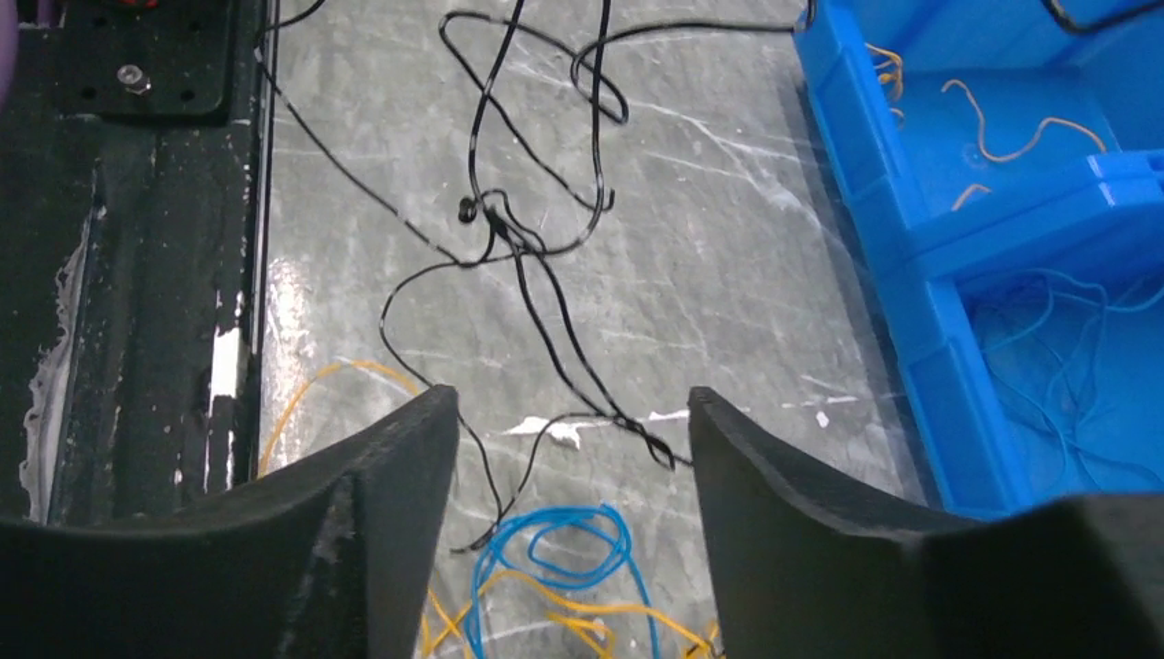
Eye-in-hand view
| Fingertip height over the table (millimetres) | 120 |
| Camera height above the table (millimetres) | 266 |
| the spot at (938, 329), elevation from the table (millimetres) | 54 |
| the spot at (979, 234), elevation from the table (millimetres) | 78 |
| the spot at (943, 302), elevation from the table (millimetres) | 57 |
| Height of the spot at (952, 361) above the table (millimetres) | 53 |
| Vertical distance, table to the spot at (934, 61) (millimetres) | 17 |
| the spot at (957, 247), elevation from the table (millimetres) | 70 |
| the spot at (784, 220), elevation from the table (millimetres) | 0 |
